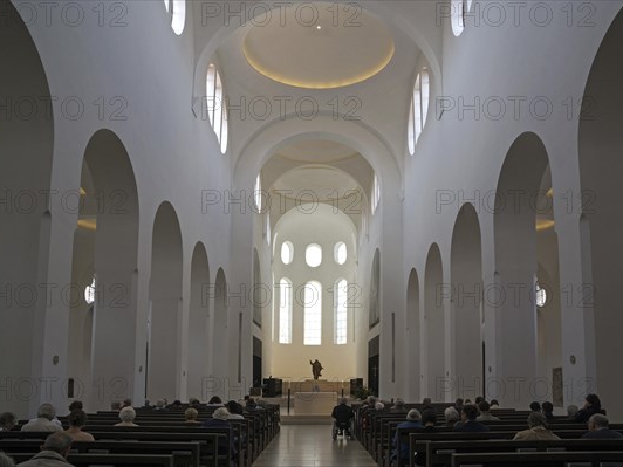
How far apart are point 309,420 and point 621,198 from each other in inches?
634

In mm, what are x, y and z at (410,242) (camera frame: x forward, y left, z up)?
(22512, -3027, -287)

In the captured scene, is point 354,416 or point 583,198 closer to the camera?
point 583,198

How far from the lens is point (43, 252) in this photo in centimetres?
854

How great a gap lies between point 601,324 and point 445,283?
7.92 meters

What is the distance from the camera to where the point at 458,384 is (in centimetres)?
1557

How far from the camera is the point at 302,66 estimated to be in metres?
23.2

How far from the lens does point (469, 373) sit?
15682 mm

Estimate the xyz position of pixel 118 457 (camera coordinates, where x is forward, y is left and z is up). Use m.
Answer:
(4.85, 1.27, -1.47)

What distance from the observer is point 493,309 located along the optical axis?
12.5m

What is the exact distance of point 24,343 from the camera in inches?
324

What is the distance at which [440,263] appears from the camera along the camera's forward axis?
19.1 meters

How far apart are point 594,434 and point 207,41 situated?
14.2 m

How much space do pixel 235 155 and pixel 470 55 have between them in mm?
11239

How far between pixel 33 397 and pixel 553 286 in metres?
21.0

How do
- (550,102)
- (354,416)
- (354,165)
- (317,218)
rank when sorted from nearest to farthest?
(550,102)
(354,416)
(354,165)
(317,218)

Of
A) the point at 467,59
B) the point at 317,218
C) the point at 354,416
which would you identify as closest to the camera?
the point at 467,59

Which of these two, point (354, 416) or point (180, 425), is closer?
point (180, 425)

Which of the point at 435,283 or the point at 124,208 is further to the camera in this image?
the point at 435,283

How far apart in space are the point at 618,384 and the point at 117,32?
28.1 ft

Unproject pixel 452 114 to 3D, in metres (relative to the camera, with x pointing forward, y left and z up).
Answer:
(16.28, -3.12, 2.64)

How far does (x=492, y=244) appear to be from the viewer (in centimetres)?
1260

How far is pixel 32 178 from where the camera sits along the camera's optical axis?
8.61 m
